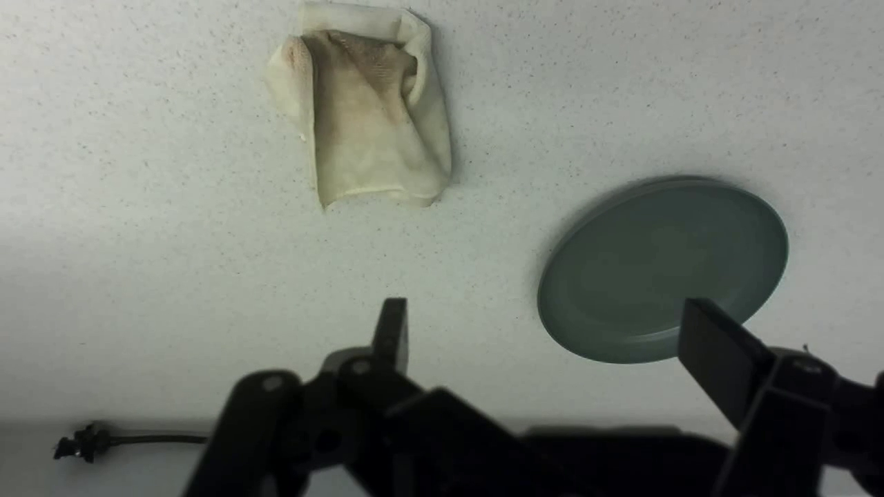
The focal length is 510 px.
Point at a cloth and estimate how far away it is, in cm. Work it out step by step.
Location: (373, 130)
Endpoints: (275, 104), (444, 102)
Apparent size = √((444 - 275)² + (104 - 102)²) = 169 px
Real size ≈ 14.2 cm
Distance = focal length · real size / apparent size = 510 · 14.2 / 169 = 42.9 cm
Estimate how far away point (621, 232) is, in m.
0.516
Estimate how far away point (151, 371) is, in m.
0.646
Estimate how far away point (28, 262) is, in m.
0.523
